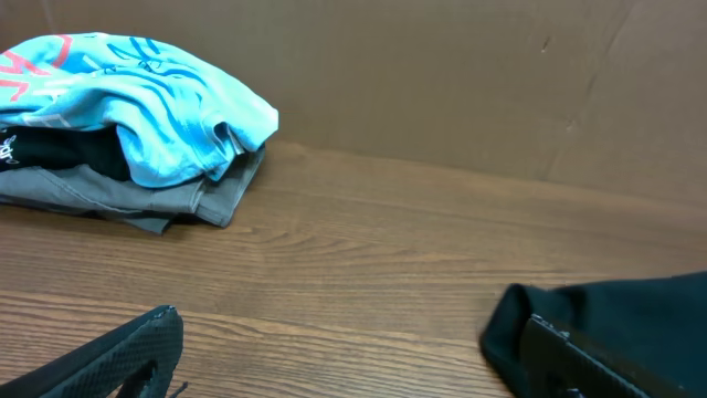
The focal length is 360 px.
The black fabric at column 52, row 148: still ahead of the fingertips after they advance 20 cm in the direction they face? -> Yes
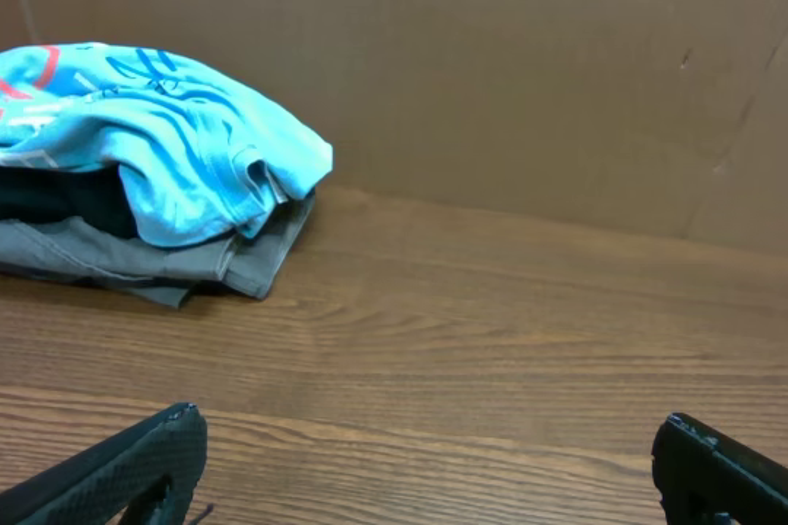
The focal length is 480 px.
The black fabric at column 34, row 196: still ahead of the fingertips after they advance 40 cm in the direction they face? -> No
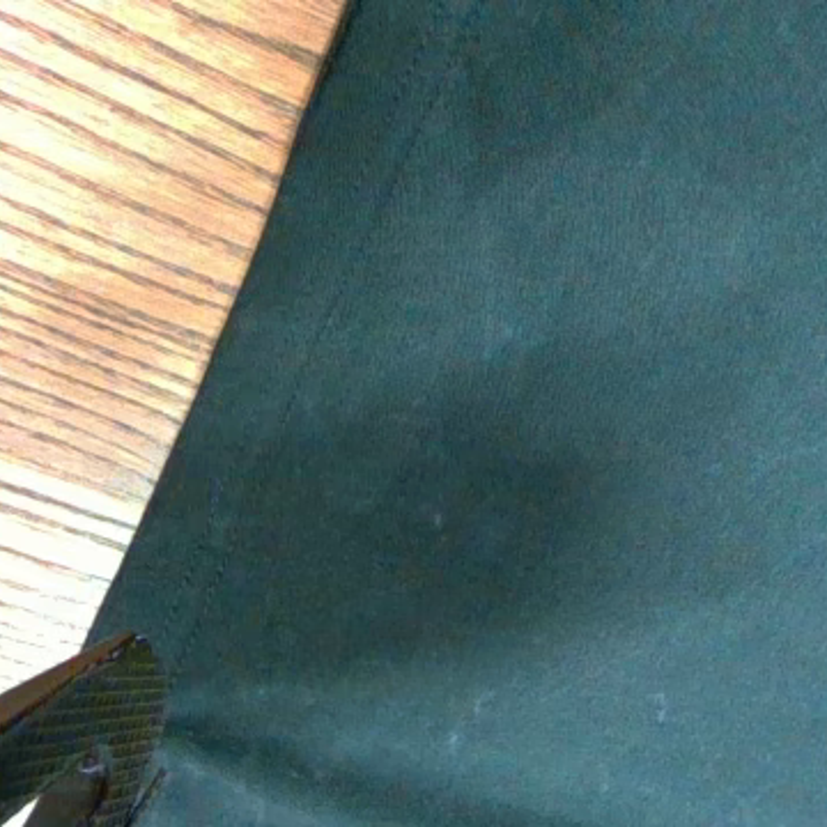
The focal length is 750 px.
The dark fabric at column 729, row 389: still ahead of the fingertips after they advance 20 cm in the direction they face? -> No
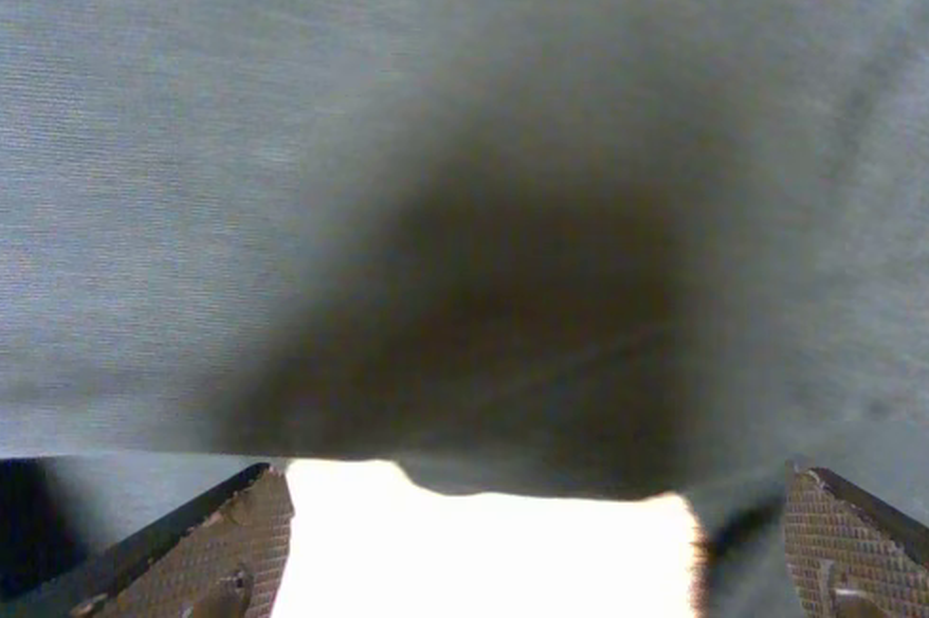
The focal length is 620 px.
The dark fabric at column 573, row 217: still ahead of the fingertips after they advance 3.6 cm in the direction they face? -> Yes
